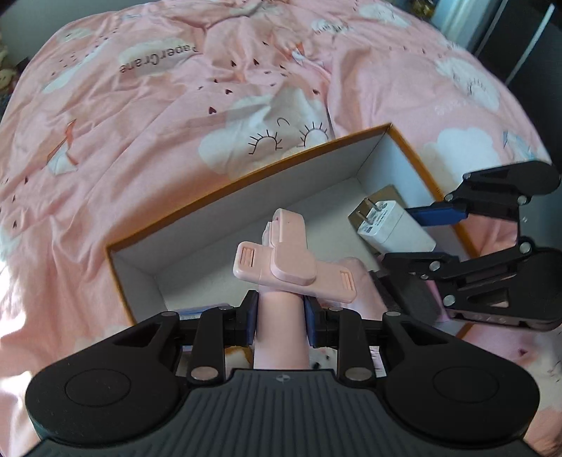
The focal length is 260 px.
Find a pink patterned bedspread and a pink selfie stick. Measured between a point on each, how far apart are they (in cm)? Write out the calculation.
Pink patterned bedspread: at (141, 108), depth ≈ 35.1 cm
Pink selfie stick: at (287, 272), depth ≈ 12.8 cm
Difference in the image plane ≈ 32.7 cm
Depth difference = 35.1 − 12.8 = 22.3 cm
Straight-line distance = √(difference in the image plane² + depth difference²) = √(32.7² + 22.3²) = 39.6 cm
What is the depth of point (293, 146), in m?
0.361
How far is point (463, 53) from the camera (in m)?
0.546
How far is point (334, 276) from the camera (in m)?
0.138
